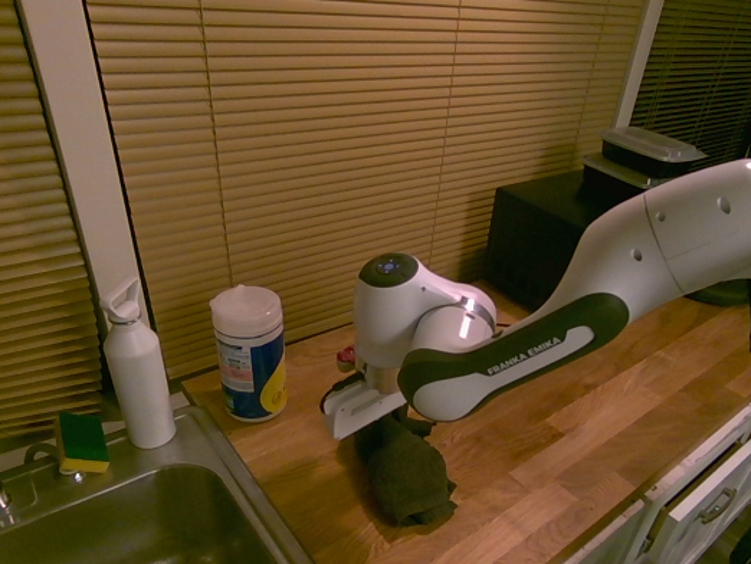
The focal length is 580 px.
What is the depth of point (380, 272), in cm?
67.5
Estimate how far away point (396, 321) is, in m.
0.685
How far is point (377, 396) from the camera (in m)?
0.800
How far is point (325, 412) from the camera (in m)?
0.790
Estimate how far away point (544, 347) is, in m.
0.576
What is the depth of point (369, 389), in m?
0.777
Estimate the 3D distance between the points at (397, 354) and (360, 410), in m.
0.114
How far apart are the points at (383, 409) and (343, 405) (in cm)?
8.3
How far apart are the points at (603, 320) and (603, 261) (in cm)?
5.7
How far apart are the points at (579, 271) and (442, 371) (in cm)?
17.2
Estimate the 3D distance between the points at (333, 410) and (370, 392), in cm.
5.6
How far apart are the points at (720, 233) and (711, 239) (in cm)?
0.8
